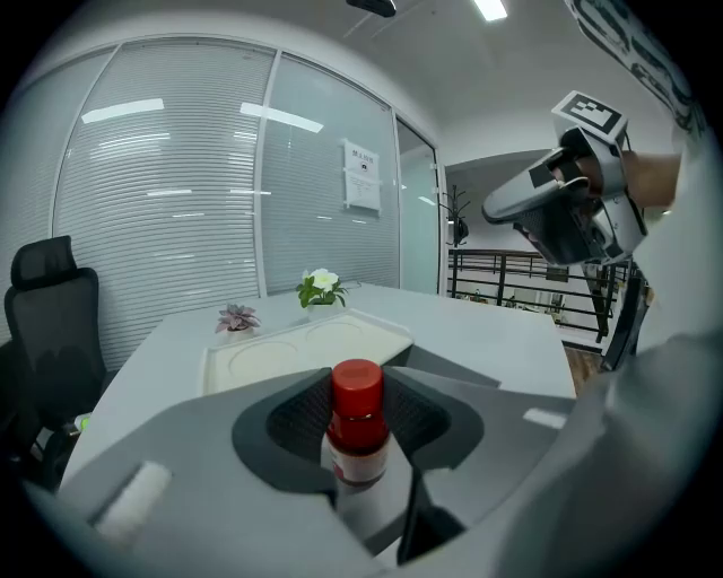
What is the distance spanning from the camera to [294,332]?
24.4cm

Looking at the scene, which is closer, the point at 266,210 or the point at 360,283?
the point at 266,210

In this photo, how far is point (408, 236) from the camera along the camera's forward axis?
1.59m

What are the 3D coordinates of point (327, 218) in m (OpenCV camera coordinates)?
(-0.190, -0.404, 0.952)

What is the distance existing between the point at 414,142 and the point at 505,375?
2278mm

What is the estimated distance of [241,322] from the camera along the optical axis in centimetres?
30.6

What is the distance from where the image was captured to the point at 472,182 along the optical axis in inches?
92.71

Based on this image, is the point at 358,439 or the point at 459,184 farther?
the point at 459,184

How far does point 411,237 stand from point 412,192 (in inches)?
19.12

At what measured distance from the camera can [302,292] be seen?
39.2 centimetres

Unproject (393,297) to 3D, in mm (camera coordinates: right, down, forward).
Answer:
(145, 45, 709)

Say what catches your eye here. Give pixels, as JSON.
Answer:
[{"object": "small bottle", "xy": [356, 420]}]

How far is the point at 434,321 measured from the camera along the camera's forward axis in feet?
1.46

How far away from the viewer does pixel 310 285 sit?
0.39 m

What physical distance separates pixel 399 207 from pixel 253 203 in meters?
1.12

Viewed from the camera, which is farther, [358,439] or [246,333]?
[246,333]

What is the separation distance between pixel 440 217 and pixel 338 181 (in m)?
1.62

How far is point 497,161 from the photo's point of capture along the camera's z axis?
1569 millimetres
